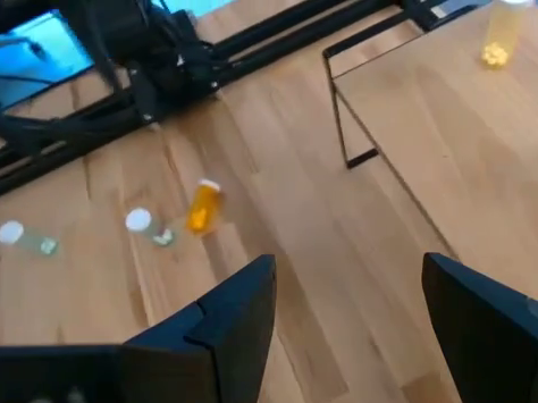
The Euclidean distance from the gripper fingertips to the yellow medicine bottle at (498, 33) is 263 millimetres.
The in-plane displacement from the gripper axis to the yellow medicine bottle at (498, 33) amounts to 127 millimetres to the right and 81 millimetres up.
